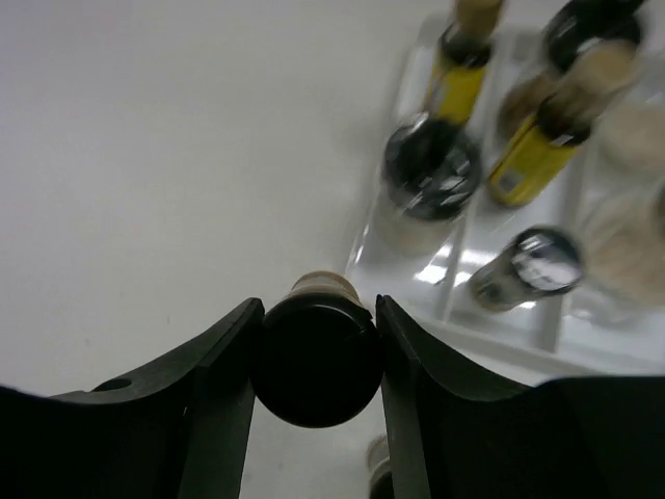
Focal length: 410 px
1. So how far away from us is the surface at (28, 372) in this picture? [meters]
I'd estimate 0.343 m.
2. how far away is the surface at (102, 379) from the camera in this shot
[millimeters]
It's about 338 mm away.
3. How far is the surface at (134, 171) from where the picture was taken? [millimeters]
383 mm, roughly.
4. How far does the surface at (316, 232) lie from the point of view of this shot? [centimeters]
It's roughly 35.8 cm from the lens.
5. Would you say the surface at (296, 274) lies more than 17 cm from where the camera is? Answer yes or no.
yes
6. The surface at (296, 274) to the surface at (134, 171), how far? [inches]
About 7.3 in apart.
